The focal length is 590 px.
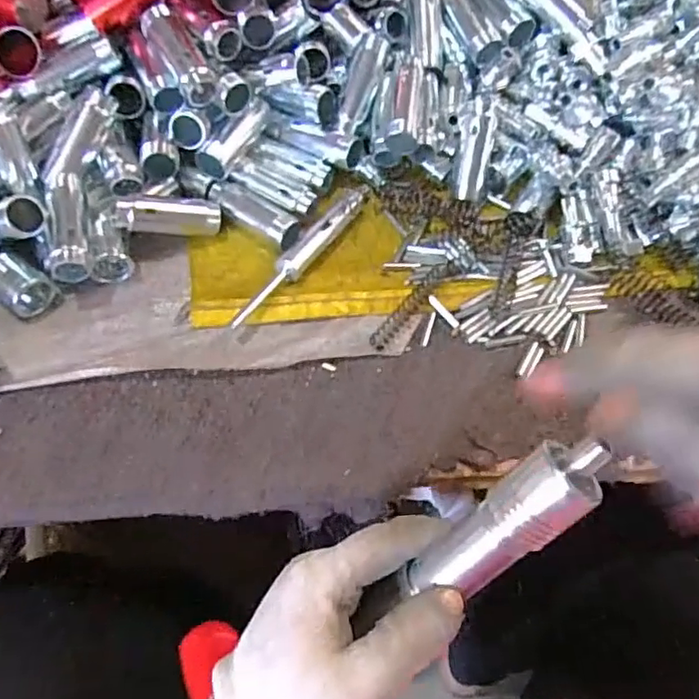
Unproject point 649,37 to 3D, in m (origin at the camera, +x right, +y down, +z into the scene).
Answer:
(0.219, -0.228, 0.434)

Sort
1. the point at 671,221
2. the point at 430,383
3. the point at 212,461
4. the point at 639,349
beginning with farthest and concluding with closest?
1. the point at 671,221
2. the point at 430,383
3. the point at 212,461
4. the point at 639,349

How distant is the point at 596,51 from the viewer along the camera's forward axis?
1.448 ft

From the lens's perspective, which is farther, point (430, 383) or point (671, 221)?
point (671, 221)

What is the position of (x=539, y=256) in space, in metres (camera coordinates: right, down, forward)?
(0.137, -0.067, 0.428)

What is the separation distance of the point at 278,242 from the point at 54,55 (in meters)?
0.210

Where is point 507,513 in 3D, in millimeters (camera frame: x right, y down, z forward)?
(60, 62, 226)

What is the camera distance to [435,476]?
13.88 inches

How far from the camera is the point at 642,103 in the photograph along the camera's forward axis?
428mm

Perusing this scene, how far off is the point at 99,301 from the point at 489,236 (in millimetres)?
276

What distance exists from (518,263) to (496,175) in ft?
0.256

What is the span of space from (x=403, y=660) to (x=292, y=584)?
53mm

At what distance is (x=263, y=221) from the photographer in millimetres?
417

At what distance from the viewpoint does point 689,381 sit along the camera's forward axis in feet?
0.603

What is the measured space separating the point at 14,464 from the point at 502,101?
1.363 ft

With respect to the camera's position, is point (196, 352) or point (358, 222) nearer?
point (196, 352)

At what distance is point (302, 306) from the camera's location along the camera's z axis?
397mm

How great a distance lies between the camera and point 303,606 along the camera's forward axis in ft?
0.791

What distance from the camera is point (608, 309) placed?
41.6cm

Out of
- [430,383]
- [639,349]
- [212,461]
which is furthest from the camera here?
[430,383]

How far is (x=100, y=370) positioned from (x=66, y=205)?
0.110 metres

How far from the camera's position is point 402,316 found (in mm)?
395

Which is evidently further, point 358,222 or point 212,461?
point 358,222
